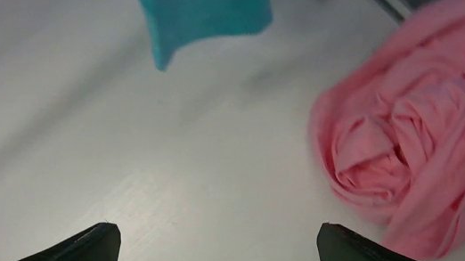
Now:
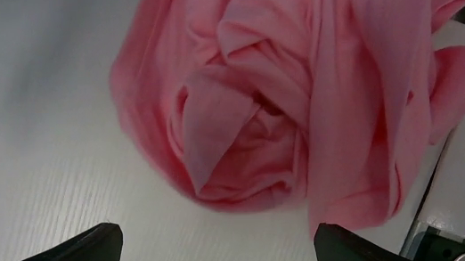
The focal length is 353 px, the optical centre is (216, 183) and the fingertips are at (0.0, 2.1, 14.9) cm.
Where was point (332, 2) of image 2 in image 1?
out of view
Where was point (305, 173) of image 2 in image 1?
[399, 201]
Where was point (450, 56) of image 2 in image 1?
out of view
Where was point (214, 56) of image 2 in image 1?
[383, 114]
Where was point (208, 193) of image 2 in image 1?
[341, 179]
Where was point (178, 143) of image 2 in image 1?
[337, 146]
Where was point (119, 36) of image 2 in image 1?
[335, 79]
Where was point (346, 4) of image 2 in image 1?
out of view
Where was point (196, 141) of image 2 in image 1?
[347, 149]
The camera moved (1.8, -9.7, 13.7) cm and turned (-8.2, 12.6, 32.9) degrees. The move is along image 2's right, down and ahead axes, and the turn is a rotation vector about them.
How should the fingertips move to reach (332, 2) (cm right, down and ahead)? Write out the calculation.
In image 1: out of view, so can't triangulate
Depth ≈ 21.6 cm
Right of the camera ≈ 7.2 cm
Down from the camera ≈ -11.2 cm
From the fingertips = (right, down, depth) - fingertips = (7.2, -11.2, 21.6) - (0.0, 2.1, 14.9) = (7.2, -13.3, 6.7) cm
Between the fingers? no
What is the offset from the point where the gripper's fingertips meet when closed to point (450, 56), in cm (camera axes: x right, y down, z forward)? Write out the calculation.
In image 1: out of view, so can't triangulate
Depth ≈ 22.6 cm
Right of the camera ≈ 15.2 cm
Down from the camera ≈ -8.2 cm
From the fingertips = (right, down, depth) - fingertips = (15.2, -8.2, 22.6) - (0.0, 2.1, 14.9) = (15.2, -10.3, 7.7) cm
Between the fingers? no
